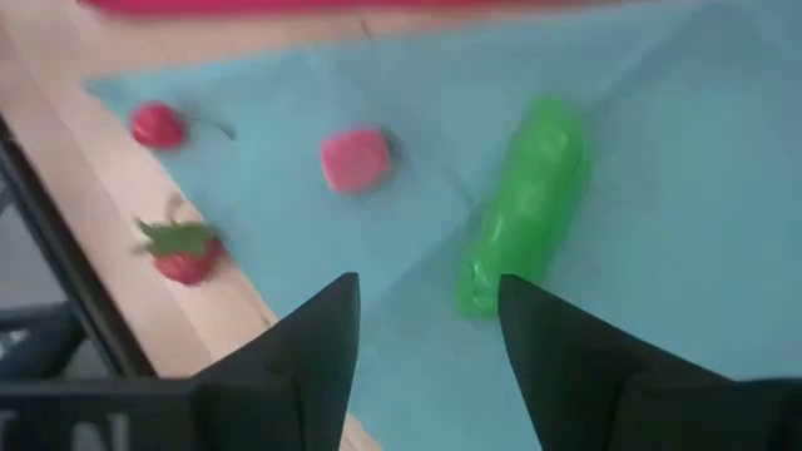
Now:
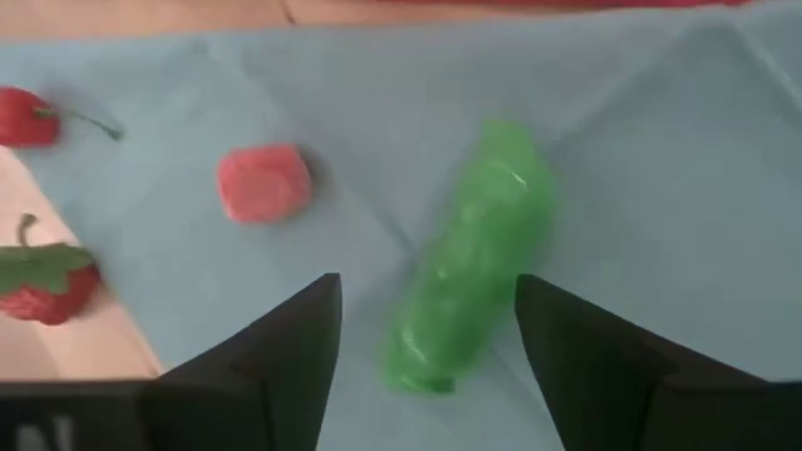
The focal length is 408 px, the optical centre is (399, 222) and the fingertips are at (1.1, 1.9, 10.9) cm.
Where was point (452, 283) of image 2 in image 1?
[510, 225]
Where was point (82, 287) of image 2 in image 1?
[211, 254]
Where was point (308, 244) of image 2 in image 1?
[391, 208]
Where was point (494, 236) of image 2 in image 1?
[539, 189]
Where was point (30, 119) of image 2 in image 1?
[169, 126]
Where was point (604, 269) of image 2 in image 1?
[634, 210]
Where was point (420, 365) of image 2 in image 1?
[487, 288]
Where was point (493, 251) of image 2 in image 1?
[539, 201]
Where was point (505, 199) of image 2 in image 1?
[549, 159]
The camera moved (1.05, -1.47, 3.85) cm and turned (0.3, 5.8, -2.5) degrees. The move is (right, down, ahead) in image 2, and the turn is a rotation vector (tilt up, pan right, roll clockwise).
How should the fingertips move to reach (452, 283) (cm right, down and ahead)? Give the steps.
In image 1: (510, 225)
Lens distortion: small
Corrected for the turn = (510, 225) rotated by (-0.3, -5.8, 2.5) degrees = (466, 231)
Shift in y = 231 − 283 = -52 px
Pixels from centre = 231 − 222 = 9 px
Depth = (focal length × move down − pixels from centre × move ahead) ÷ shift = (408 × (-1.47) − 9 × 3.85) ÷ (-52) = (-599.76 − 34.65) ÷ (-52) = -634.41 ÷ (-52) = 12.2 cm
Right of the camera = (x − centre x) × depth ÷ focal length = (452 − 399) × 12.2 ÷ 408 = 1.6 cm
Down from the camera = (y − centre y) × depth ÷ focal length = (283 − 222) × 12.2 ÷ 408 = 1.8 cm
Offset = (right, down, depth) − fingertips = (1.6, 1.8, 12.2) − (1.1, 1.9, 10.9) = (0.5, -0.1, 1.3) cm
Between the fingers? maybe
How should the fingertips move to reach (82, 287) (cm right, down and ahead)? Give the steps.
In image 1: (211, 254)
Lens distortion: small
Corrected for the turn = (211, 254) rotated by (-0.3, -5.8, 2.5) degrees = (157, 248)
Shift in x = 157 − 82 = 75 px
Pixels from centre = 157 − 399 = -242 px
Depth = (focal length × move right − pixels from centre × move ahead) ÷ shift = (408 × 1.05 − (-242) × 3.85) ÷ 75 = (428.4 − (-931.7)) ÷ 75 = 1360.1 ÷ 75 = 18.1 cm
Right of the camera ≈ -14.3 cm
Down from the camera ≈ 2.9 cm
Offset = (right, down, depth) − fingertips = (-14.3, 2.9, 18.1) − (1.1, 1.9, 10.9) = (-15.4, 1.0, 7.2) cm
Between the fingers? no
